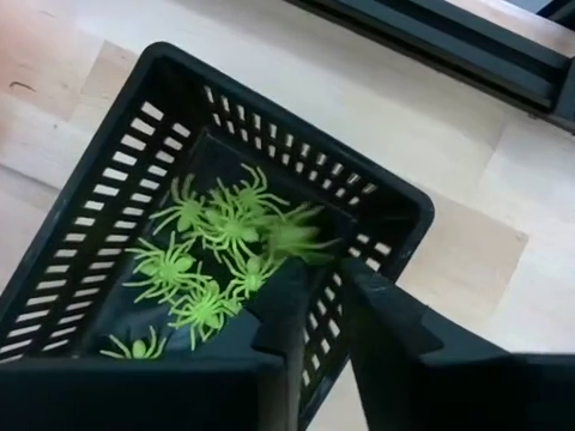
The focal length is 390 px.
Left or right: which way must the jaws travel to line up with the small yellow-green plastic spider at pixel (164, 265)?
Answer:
The answer is left.
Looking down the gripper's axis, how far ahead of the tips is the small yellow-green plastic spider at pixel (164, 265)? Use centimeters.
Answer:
About 6.2 centimeters along the axis.
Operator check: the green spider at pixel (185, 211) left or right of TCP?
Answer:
The green spider at pixel (185, 211)? left.
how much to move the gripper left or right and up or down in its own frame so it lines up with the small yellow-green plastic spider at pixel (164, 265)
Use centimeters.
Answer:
Go 6.9 centimeters left and 2.8 centimeters down.
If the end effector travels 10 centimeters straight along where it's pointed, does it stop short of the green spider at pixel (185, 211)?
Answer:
No.
